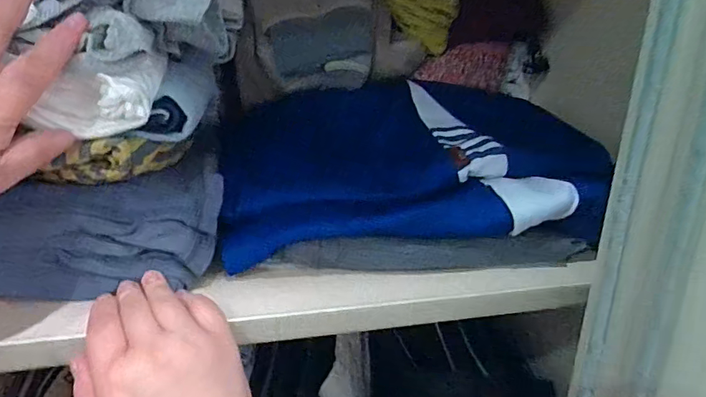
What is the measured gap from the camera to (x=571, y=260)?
372 millimetres

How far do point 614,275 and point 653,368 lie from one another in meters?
0.06

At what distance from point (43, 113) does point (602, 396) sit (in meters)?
0.38

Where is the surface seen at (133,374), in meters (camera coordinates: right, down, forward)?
(-0.110, 0.088, 0.232)

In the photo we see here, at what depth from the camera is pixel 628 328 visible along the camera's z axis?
269 millimetres

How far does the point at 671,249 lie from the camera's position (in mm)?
239

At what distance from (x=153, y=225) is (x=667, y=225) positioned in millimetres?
305

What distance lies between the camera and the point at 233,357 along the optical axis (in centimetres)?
26.0

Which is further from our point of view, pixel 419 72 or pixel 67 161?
pixel 419 72

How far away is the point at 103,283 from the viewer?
30.4cm

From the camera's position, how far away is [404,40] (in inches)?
20.26

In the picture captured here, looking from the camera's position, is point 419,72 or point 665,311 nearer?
point 665,311

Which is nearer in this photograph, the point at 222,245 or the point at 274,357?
the point at 222,245

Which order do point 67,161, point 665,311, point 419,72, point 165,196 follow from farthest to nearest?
point 419,72
point 165,196
point 67,161
point 665,311

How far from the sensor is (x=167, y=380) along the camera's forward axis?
9.23 inches

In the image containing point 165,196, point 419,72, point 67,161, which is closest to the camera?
point 67,161

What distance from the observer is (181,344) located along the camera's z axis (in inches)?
9.69

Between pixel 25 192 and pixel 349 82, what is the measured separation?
11.82 inches

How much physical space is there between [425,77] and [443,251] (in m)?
0.24

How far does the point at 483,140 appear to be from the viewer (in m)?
0.37

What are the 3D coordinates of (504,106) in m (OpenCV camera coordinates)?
(0.158, -0.096, 0.485)

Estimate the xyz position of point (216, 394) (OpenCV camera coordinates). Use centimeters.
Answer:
(-7.1, 10.3, 24.3)

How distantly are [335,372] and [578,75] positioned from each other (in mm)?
419
